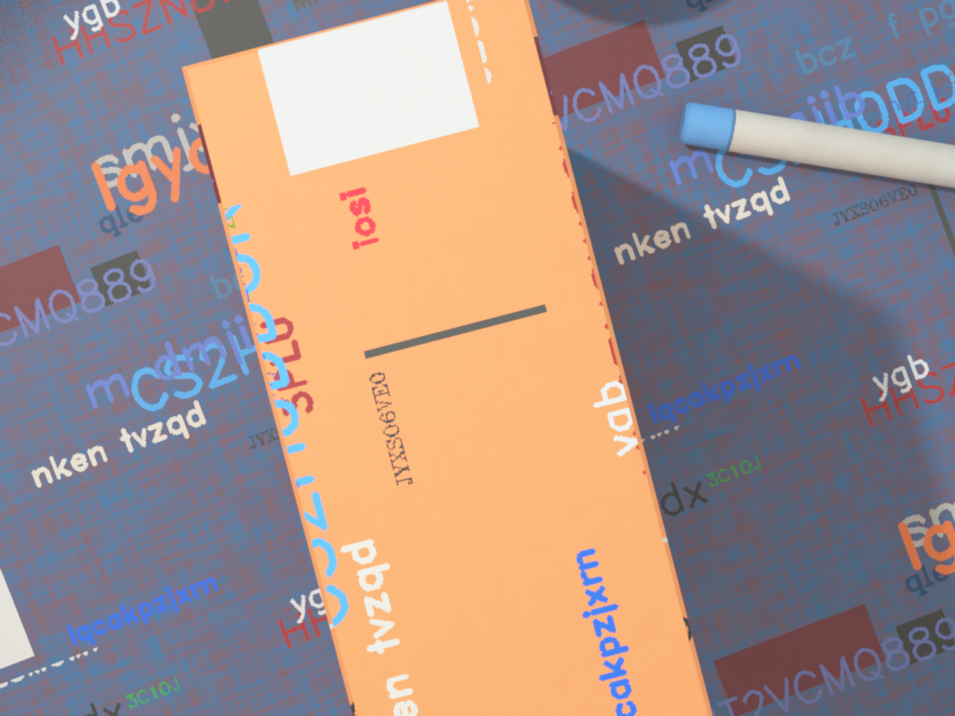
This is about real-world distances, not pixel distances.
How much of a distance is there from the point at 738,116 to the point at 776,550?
126mm

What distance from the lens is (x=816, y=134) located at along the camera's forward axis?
50.3 centimetres

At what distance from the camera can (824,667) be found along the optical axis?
52.0 centimetres

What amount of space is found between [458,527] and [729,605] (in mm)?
238

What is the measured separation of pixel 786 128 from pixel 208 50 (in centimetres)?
16.7

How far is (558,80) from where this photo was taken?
1.686 feet

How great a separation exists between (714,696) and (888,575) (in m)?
0.062

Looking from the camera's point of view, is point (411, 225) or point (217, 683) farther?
point (217, 683)

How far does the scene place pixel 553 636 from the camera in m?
0.299

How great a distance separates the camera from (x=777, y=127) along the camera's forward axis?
0.503 meters

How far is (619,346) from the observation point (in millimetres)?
516

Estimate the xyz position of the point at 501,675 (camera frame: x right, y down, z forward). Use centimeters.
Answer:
(0.4, 5.3, 29.9)

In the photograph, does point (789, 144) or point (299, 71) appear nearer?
point (299, 71)

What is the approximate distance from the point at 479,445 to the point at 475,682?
4.0cm

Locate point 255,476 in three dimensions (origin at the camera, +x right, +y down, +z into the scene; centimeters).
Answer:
(-6.4, 3.4, 51.8)

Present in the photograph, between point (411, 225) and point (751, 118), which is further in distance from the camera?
point (751, 118)

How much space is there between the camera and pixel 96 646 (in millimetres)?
519

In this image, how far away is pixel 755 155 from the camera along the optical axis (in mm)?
509

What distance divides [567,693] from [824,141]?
0.818ft

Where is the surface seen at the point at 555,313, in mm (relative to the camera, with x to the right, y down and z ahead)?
(13, -7, 297)

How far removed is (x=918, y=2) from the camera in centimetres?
51.3
